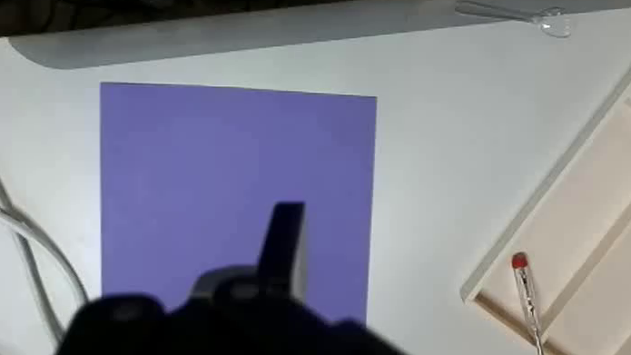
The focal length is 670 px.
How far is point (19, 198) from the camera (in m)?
0.626
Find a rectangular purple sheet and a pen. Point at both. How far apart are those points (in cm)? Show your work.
Rectangular purple sheet: at (217, 152), depth ≈ 63.6 cm
Pen: at (519, 261), depth ≈ 67.3 cm
Difference in the image plane ≈ 31.7 cm
Depth difference = 67.3 - 63.6 = 3.7 cm
Distance = sqrt(difference in the image plane^2 + depth difference^2) = sqrt(31.7^2 + 3.7^2) = 31.9 cm
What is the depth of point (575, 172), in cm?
66.9
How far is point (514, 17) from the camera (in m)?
0.640
